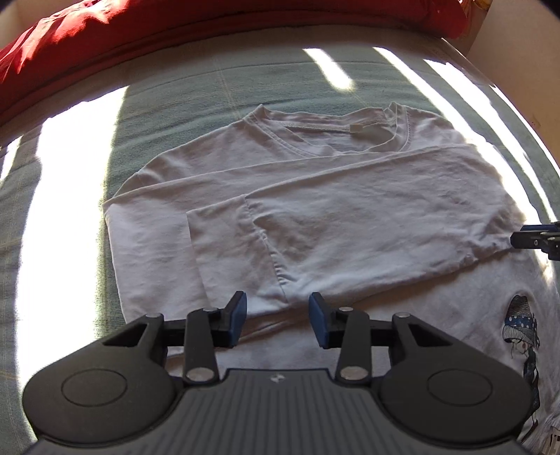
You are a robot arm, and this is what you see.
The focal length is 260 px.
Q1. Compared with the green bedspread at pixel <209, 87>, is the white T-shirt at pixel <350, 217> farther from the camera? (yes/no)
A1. No.

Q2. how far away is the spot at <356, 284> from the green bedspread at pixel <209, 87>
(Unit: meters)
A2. 0.290 meters.

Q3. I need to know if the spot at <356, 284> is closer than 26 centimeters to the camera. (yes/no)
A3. Yes.

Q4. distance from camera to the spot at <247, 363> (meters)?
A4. 0.157 meters.

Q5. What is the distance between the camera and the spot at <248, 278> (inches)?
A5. 7.1 inches.

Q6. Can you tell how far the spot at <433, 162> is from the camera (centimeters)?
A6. 23.8 centimeters.

